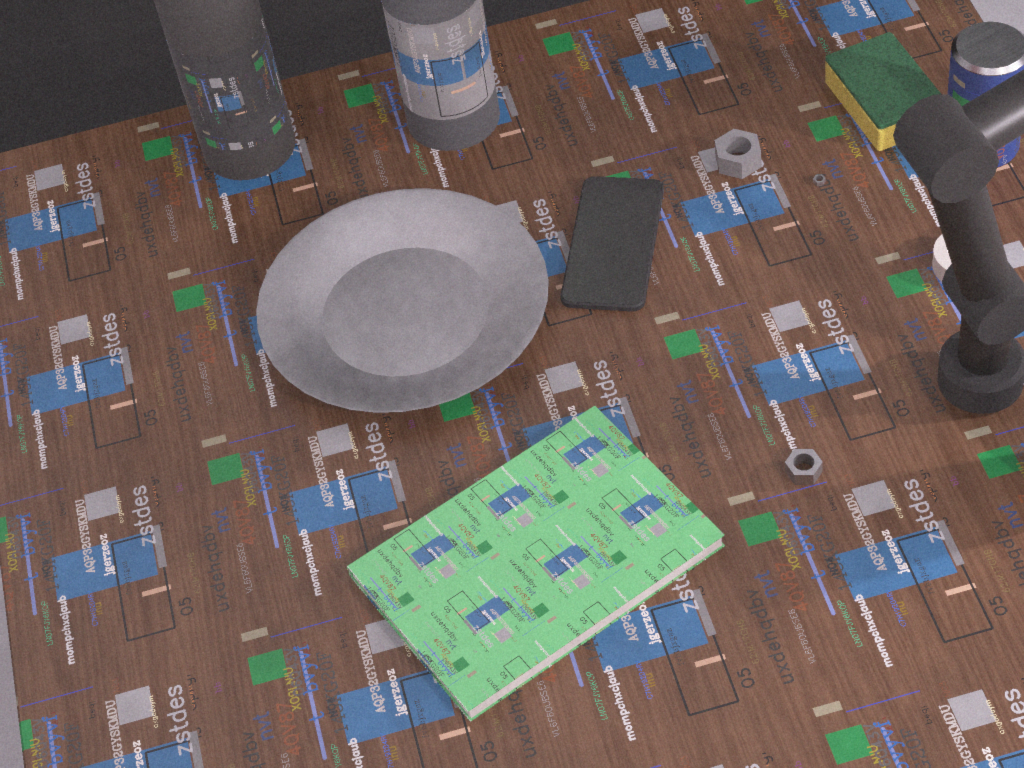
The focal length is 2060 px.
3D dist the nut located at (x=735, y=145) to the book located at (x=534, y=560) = 0.48 m
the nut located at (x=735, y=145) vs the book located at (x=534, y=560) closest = the book
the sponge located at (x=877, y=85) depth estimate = 1.85 m
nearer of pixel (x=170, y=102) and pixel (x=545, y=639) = pixel (x=545, y=639)
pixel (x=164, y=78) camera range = 2.34 m
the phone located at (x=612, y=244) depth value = 1.80 m
